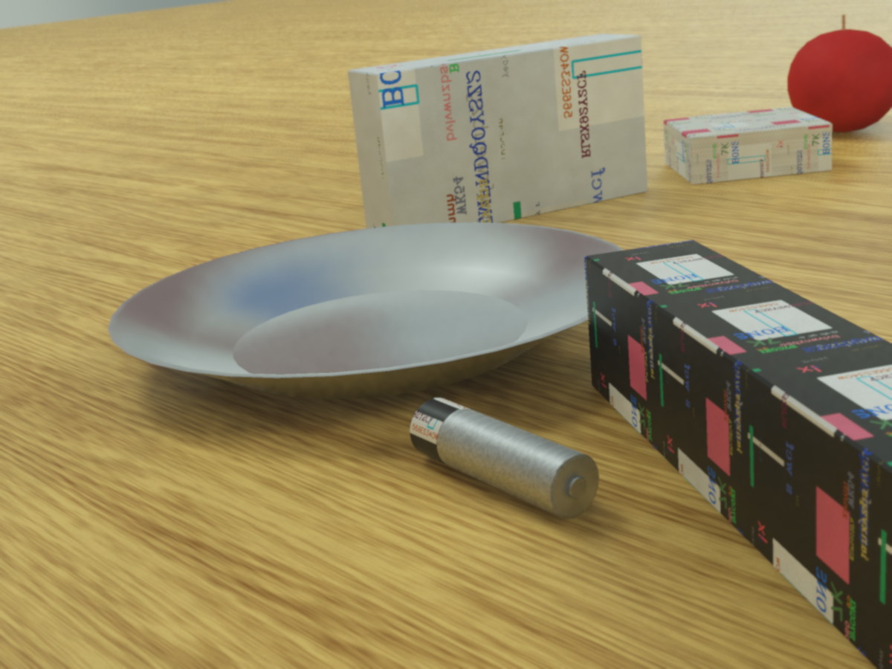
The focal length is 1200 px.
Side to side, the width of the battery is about 1.8 cm.
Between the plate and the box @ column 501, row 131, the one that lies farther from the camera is the box.
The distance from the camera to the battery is 33.5 cm.
